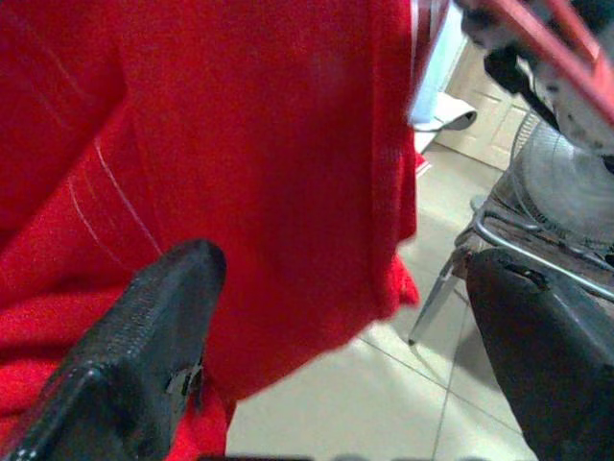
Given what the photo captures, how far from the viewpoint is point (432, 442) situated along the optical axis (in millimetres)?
844

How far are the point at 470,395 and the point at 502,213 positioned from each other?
0.44m

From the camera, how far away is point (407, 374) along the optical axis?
3.073 feet

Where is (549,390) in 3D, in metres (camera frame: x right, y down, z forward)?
(0.041, 0.027, 0.066)

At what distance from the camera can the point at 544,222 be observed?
895 mm

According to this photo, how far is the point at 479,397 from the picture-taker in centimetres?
92.9

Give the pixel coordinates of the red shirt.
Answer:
[240, 144]

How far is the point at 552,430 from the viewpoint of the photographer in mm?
65

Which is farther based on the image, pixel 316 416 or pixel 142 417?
pixel 316 416

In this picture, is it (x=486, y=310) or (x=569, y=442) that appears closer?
(x=569, y=442)

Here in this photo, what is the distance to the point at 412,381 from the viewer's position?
925mm

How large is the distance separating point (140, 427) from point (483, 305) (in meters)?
0.07

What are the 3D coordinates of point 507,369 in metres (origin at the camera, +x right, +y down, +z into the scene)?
(0.042, 0.030, 0.083)

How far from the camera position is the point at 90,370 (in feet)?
0.18

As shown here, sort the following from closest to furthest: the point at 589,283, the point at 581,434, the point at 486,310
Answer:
the point at 581,434
the point at 486,310
the point at 589,283

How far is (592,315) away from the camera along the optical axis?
6.8 cm

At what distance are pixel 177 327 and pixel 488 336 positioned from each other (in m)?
0.07
